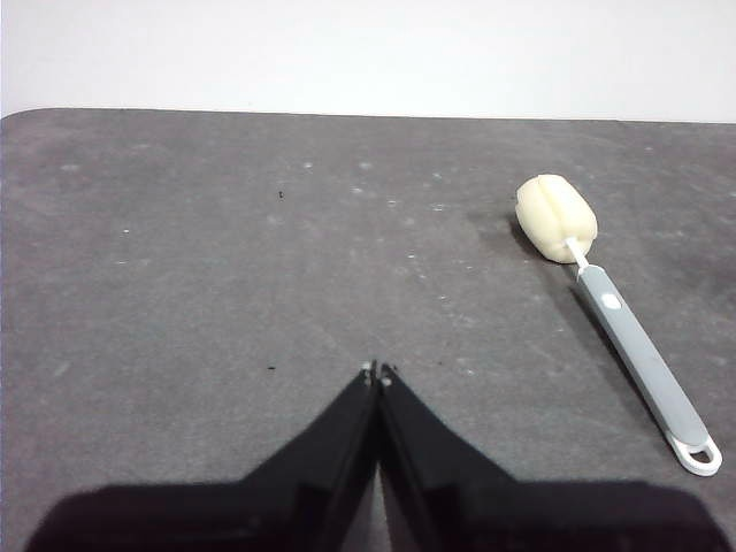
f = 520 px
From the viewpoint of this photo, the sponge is 405 millimeters away.
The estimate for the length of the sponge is 77 millimeters.
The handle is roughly 20 millimeters across.
